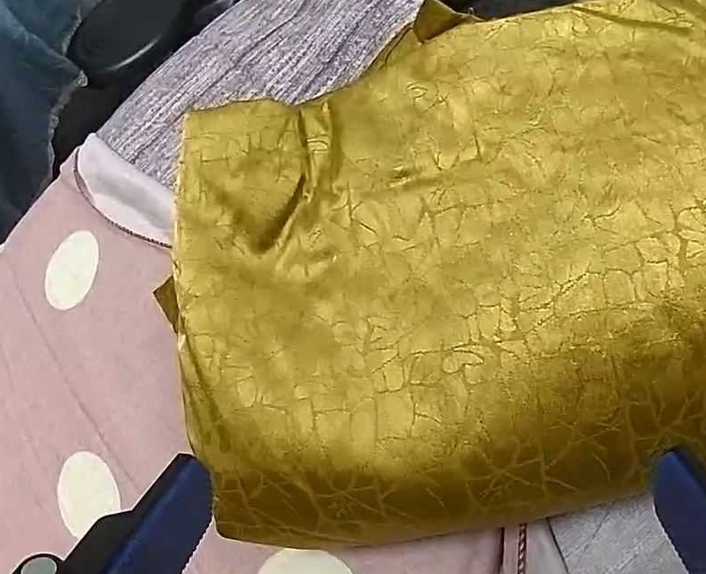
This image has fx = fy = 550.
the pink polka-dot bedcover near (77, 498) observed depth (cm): 36.6
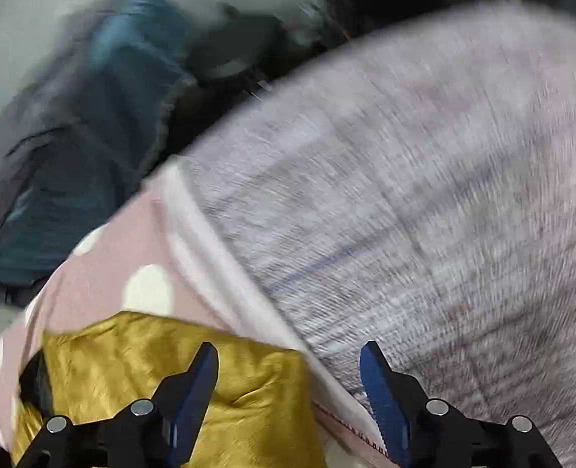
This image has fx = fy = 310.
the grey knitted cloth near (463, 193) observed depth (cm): 17.0
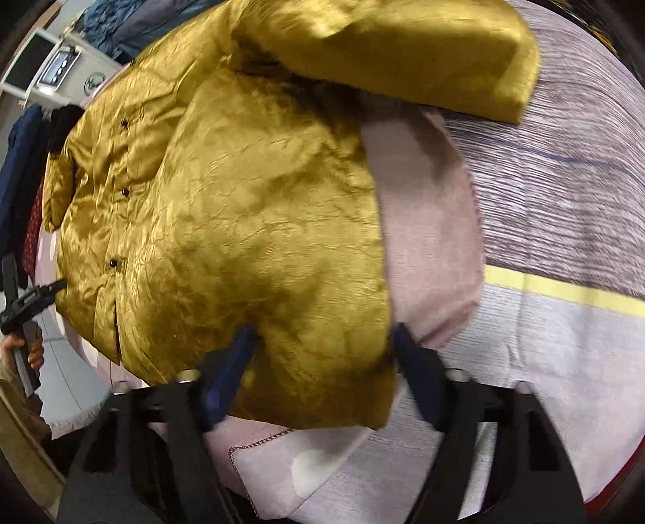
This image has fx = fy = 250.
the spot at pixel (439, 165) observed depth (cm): 11.5
